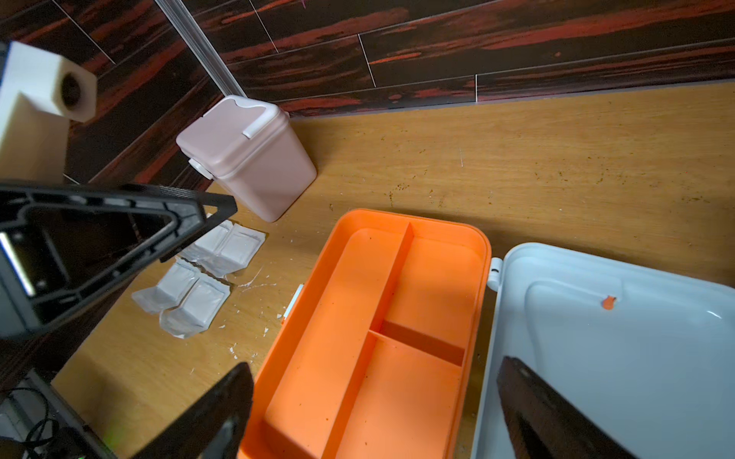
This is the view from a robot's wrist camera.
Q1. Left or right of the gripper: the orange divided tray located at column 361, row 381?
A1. left

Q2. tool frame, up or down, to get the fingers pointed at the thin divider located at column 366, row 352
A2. down

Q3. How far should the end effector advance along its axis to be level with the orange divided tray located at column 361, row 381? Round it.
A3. 3 inches

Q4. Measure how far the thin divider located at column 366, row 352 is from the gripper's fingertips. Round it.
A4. 5 inches

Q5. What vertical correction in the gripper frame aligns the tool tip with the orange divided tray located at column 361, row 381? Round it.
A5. down 4 inches

